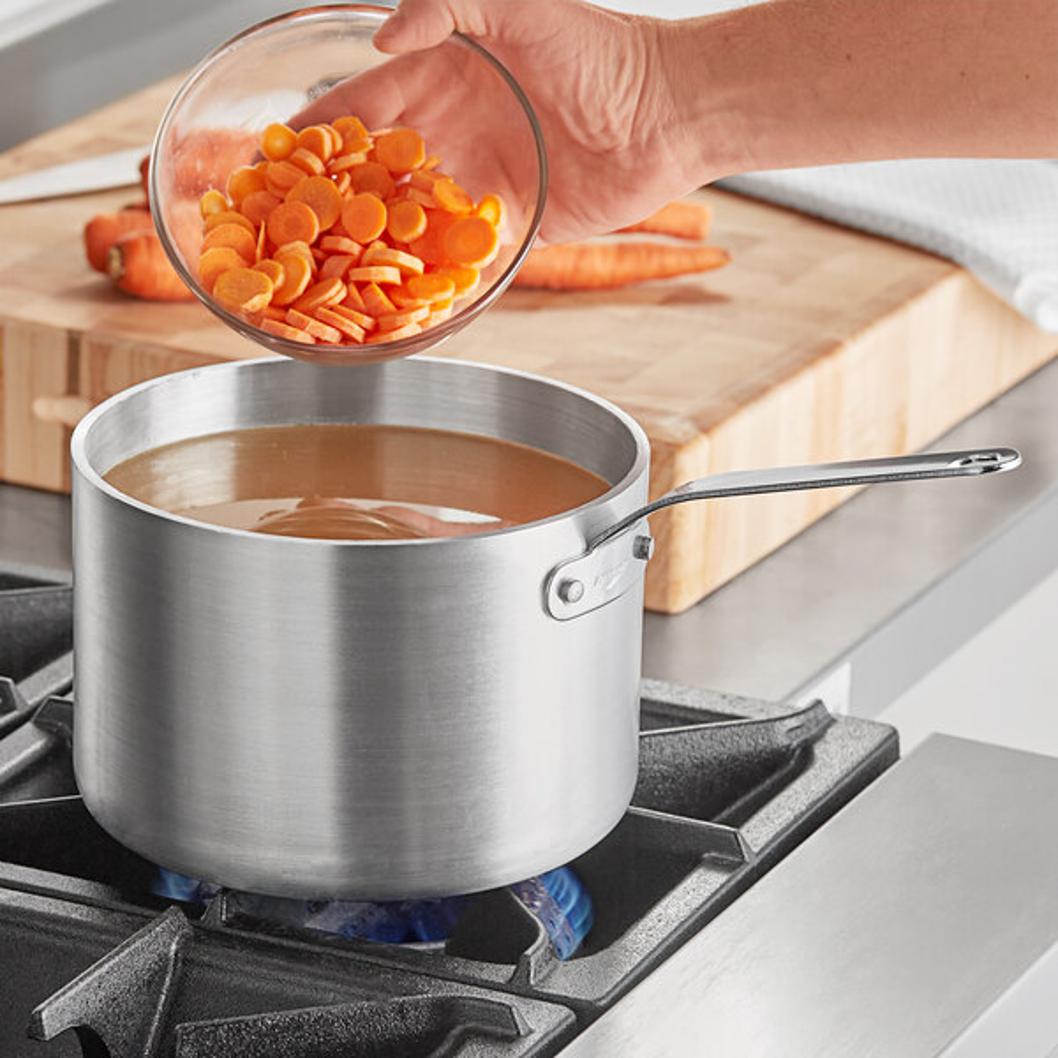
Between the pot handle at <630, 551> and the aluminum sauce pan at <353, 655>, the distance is 0.1 meters.
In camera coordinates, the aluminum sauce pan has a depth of 1.1 meters.
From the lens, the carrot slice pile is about 1.3 meters away.
